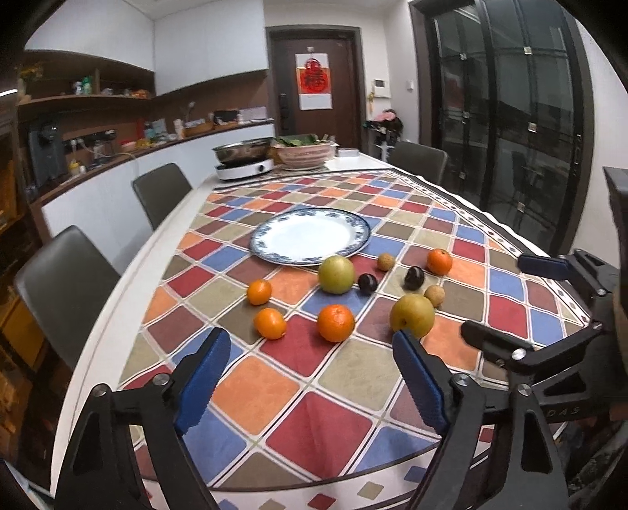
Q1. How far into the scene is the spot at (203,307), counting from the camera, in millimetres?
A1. 307 millimetres

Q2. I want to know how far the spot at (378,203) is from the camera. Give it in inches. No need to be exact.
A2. 22 inches

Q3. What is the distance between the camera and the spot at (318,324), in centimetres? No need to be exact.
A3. 24 centimetres

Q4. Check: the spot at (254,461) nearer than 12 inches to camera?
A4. yes

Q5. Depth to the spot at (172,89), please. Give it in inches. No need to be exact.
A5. 54 inches

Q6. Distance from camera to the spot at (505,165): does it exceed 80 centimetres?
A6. yes

